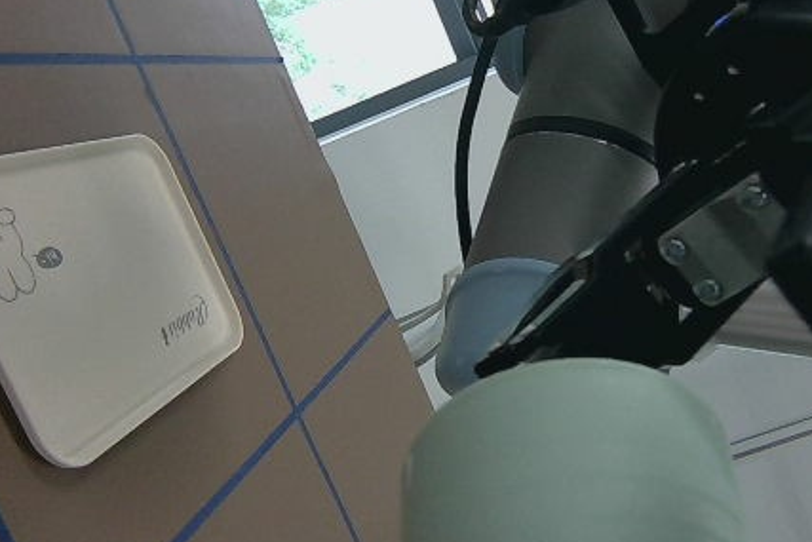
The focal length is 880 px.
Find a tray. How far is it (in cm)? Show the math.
Pixel: (73, 253)
Endpoints: (25, 153), (154, 412)
Size in the image = √((154 - 25)² + (412 - 153)²) = 289 px
Real size ≈ 22.4 cm
Depth = focal length × real size / size in the image = 880 × 22.4 / 289 = 68.2 cm
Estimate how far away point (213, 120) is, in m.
1.00
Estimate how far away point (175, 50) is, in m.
0.98
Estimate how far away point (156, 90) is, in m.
0.91
